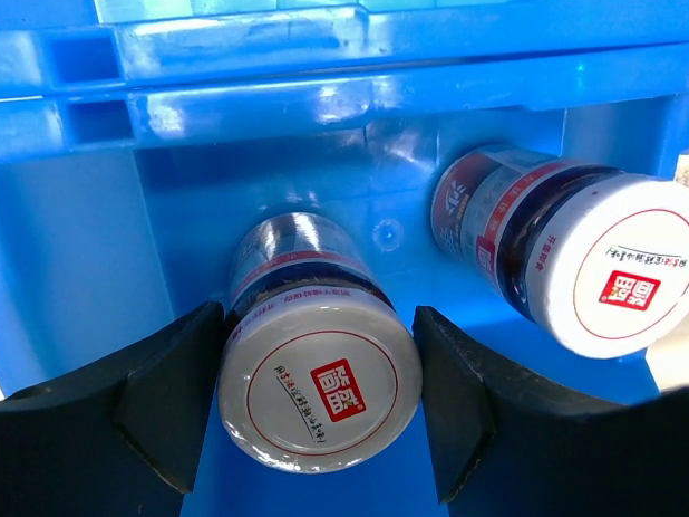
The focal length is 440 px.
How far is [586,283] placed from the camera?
13.5 centimetres

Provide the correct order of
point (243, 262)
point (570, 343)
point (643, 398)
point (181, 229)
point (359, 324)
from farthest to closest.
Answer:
point (181, 229)
point (243, 262)
point (570, 343)
point (359, 324)
point (643, 398)

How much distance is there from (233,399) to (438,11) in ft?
0.316

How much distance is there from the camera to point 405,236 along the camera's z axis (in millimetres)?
223

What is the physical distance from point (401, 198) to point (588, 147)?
9.3 cm

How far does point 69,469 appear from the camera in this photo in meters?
0.047

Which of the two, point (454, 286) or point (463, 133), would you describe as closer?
point (463, 133)

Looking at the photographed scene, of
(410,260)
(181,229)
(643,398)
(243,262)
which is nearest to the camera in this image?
(643,398)

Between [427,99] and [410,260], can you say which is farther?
[410,260]

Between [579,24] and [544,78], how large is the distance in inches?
0.48

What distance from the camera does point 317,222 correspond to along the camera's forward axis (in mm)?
190

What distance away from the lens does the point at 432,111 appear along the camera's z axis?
0.308ft

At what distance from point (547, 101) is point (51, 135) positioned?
0.335 ft

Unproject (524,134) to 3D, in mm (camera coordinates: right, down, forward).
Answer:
(89, -61, 218)

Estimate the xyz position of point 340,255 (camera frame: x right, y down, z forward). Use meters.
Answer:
(-0.001, -0.001, 0.148)

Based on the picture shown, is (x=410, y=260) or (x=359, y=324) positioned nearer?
(x=359, y=324)

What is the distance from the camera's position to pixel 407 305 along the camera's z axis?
23.8 centimetres

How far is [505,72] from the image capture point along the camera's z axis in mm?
94

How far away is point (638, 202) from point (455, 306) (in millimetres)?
125

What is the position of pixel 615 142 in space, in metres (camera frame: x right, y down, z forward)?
(0.122, -0.052, 0.198)

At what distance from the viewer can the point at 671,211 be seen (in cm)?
13.2

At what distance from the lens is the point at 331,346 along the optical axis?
0.112 meters

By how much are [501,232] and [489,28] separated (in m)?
0.083
